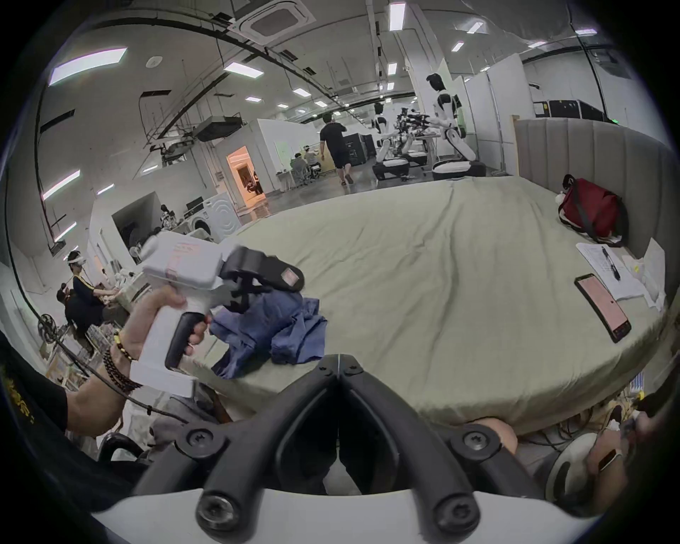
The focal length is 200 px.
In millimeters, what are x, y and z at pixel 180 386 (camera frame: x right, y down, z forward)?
(-171, 122, 146)

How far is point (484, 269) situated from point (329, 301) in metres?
0.32

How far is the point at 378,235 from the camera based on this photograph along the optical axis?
0.58 metres

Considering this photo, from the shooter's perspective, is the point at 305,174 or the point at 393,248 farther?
the point at 305,174

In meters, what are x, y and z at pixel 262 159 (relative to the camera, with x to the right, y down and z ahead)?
(-2.802, -4.106, 6.210)

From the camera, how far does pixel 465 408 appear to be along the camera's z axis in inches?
6.65

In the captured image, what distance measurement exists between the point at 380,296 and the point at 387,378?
16.2 centimetres

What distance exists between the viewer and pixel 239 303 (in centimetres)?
27.6

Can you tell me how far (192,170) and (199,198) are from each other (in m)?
1.24

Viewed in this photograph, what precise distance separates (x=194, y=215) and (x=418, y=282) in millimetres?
3177

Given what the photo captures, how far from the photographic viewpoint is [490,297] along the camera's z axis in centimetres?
27.7

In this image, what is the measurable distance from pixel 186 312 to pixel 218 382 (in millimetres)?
241

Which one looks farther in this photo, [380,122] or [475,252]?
[380,122]

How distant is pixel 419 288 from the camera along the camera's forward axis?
0.35m

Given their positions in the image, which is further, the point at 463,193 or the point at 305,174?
the point at 305,174

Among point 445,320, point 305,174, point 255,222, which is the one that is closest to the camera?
point 445,320

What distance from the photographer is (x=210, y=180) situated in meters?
6.20

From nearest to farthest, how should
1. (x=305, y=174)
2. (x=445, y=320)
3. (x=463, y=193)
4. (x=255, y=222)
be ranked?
(x=445, y=320) < (x=463, y=193) < (x=255, y=222) < (x=305, y=174)

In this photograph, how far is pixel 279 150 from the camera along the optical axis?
646.5 cm

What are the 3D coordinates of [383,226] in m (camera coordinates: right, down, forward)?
(0.139, -0.145, 0.622)

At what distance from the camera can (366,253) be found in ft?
1.67

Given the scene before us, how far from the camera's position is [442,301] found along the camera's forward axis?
1.009 feet

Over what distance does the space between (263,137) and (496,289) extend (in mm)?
7830
